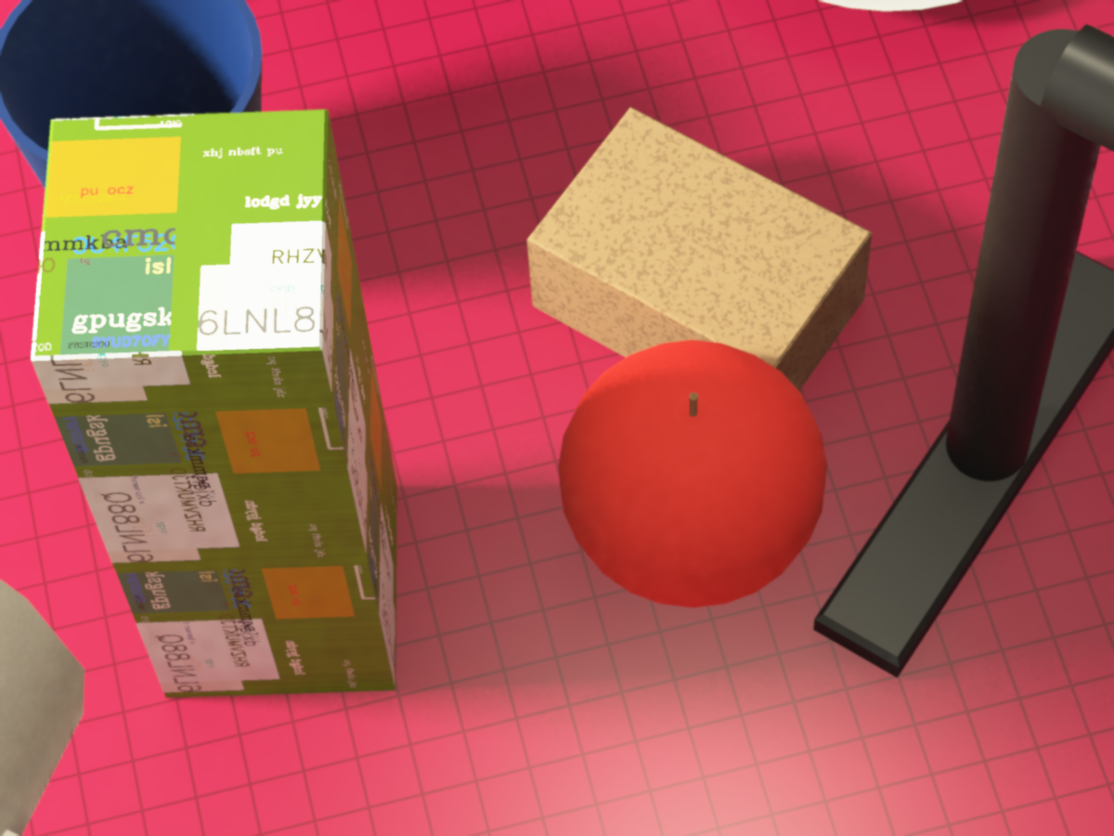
Could you check which is nearer to the camera, the spot at (1046, 269) or the spot at (266, 55)? Answer in a sentence.
Answer: The nearer one is the spot at (1046, 269).
Please tell me whether the spot at (37, 122) or the box seen at (223, 396) is farther from the camera. Answer in a sentence.
Answer: The farther one is the spot at (37, 122).
Checking: how far is the spot at (1020, 416) from my camera right now? Tell me briefly.
Answer: Maybe 0.837m.
Could you work out the distance between the spot at (266, 55) and the spot at (1020, 416)? Answer in a sentence.
Answer: My estimate is 0.306m.
Give the depth of the spot at (32, 239) relative to the camera. Tell me briefly.
Answer: Approximately 0.943m.
Judge whether the spot at (802, 430) lies more than 2m away from the camera.
Answer: No.
Not the pixel distance, the real one: how far is the spot at (1046, 269) from the box seen at (223, 396)? Answer in a sentence.
Answer: That's roughly 0.230m.
